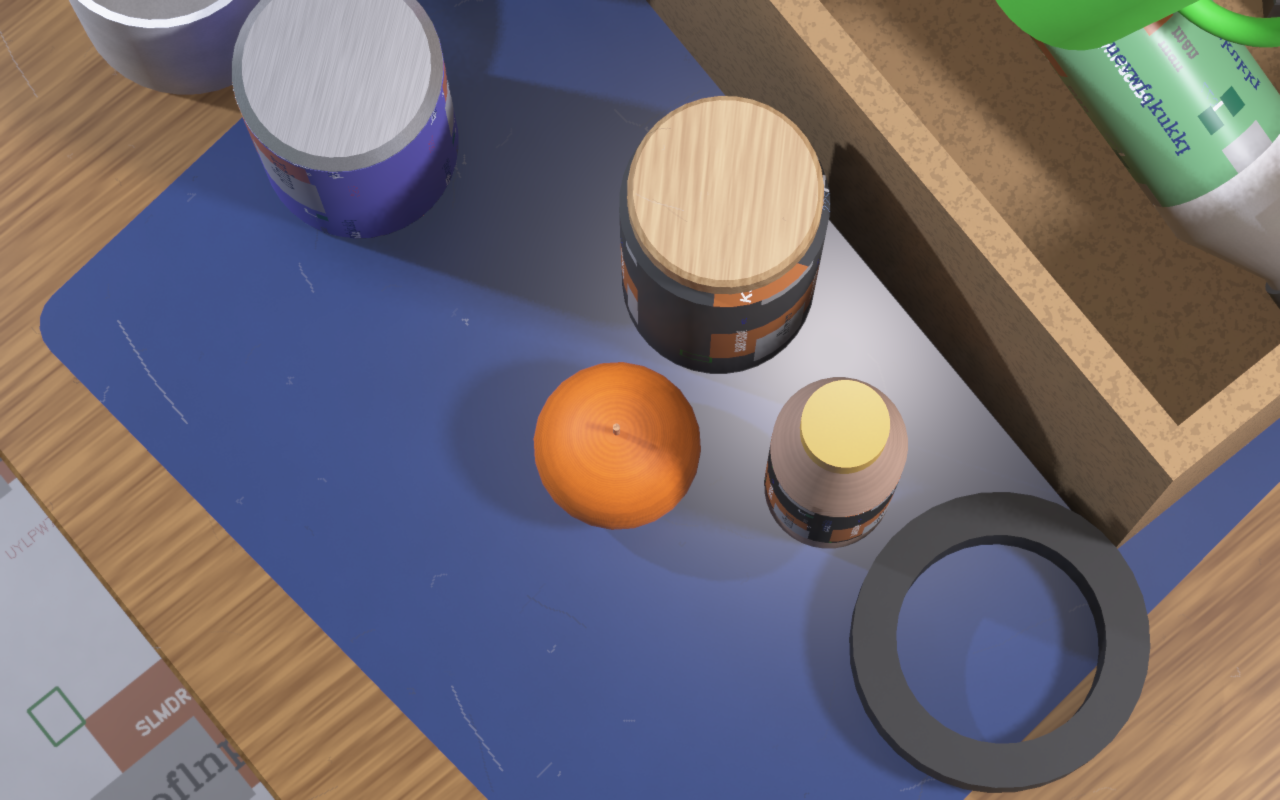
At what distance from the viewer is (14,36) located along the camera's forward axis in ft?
4.547

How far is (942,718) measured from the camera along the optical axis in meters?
1.336

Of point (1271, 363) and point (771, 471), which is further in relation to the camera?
point (771, 471)

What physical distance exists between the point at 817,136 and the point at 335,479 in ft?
0.735

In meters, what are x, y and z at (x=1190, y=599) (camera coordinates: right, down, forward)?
(0.203, 0.074, 1.344)

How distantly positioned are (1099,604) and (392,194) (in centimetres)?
29.6

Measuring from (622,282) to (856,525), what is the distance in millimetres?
131

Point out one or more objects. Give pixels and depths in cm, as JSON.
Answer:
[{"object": "bottle", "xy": [834, 462], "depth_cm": 122.4}, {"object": "can", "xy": [348, 110], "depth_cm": 126.6}]

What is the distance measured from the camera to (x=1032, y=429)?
1.312 metres

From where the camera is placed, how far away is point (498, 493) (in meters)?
1.352

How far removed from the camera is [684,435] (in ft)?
4.295

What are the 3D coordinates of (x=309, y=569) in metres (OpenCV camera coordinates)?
(-0.122, 0.063, 1.347)

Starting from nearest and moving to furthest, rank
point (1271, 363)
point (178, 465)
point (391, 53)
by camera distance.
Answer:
point (1271, 363), point (391, 53), point (178, 465)

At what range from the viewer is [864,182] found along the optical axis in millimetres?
1274

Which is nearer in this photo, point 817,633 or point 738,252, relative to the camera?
point 738,252

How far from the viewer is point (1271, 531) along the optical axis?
134.9cm

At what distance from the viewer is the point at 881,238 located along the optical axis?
1313 mm

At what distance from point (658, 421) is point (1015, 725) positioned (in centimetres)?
17.5
